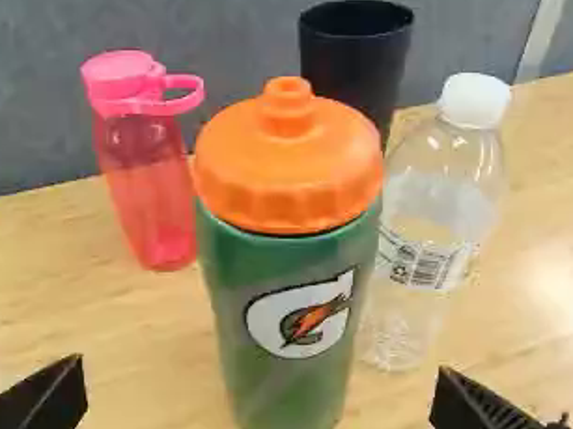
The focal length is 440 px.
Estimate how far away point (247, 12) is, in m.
0.464
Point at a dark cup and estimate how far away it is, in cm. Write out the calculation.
Pixel: (355, 60)
Edges: (300, 55), (402, 78)
Size in the image = √((402 - 300)² + (78 - 55)²) = 105 px
Physical size ≈ 8.0 cm
Distance = focal length × physical size / size in the image = 440 × 8.0 / 105 = 33.5 cm
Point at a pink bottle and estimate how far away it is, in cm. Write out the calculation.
Pixel: (150, 181)
Edges: (137, 50), (176, 268)
Size in the image = √((176 - 137)² + (268 - 50)²) = 221 px
Physical size ≈ 16.9 cm
Distance = focal length × physical size / size in the image = 440 × 16.9 / 221 = 33.6 cm
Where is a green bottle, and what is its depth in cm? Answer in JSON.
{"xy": [284, 321], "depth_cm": 17.7}
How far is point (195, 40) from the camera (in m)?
0.467
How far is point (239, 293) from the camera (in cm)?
17.1
